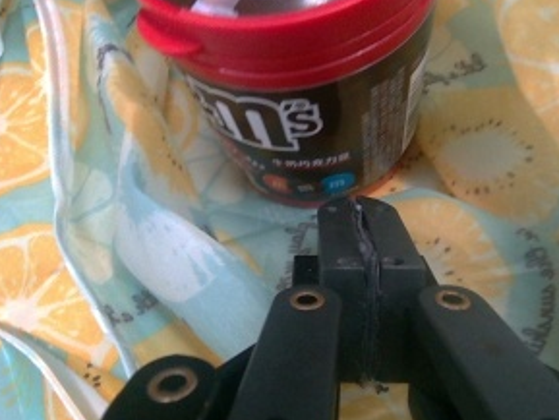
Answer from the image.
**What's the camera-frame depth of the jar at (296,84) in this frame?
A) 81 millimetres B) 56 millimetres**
A

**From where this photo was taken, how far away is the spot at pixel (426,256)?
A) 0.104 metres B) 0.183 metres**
A

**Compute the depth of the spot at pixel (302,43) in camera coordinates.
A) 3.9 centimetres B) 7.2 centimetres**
B

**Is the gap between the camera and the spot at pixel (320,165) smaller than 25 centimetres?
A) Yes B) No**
A

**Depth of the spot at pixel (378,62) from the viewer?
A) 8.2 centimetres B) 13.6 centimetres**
A

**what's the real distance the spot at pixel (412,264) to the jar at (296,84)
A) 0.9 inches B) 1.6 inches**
B

